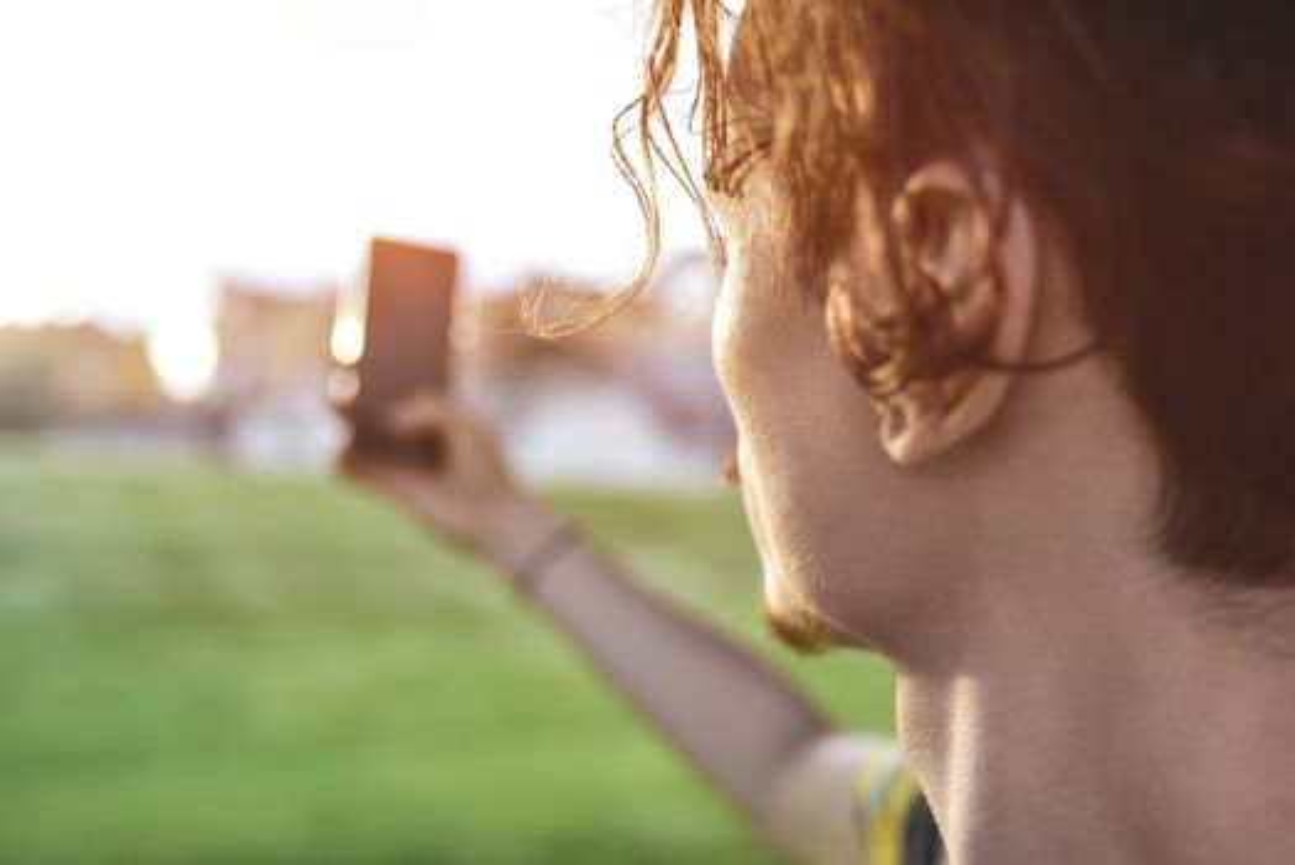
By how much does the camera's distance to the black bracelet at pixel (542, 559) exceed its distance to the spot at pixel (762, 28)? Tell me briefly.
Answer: Close to 1.9 feet.
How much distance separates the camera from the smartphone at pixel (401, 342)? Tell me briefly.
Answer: Depth: 5.5 feet.
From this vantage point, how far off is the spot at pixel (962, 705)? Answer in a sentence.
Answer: It's roughly 3.2 feet from the lens.
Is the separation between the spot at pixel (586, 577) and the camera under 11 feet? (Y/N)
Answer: Y.
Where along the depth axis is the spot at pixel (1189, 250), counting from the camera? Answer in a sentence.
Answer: The camera is 3.0 feet from the spot at pixel (1189, 250).
